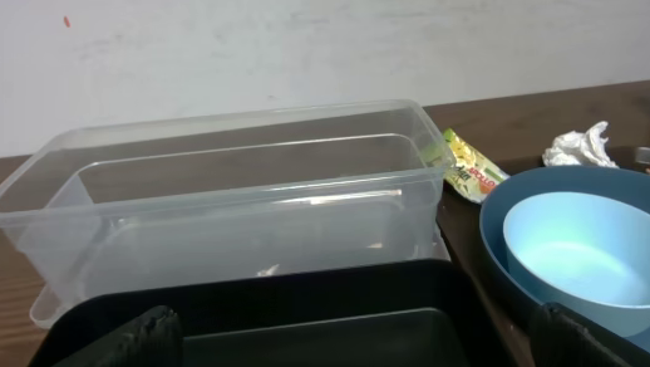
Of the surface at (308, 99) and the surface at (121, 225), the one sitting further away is the surface at (308, 99).
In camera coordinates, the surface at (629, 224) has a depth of twenty-nine centimetres.
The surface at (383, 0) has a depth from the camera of fifty-five centimetres.
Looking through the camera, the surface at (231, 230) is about thirty centimetres away.
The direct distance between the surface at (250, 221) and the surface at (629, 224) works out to twenty-eight centimetres.
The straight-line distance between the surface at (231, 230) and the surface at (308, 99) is thirty-five centimetres.
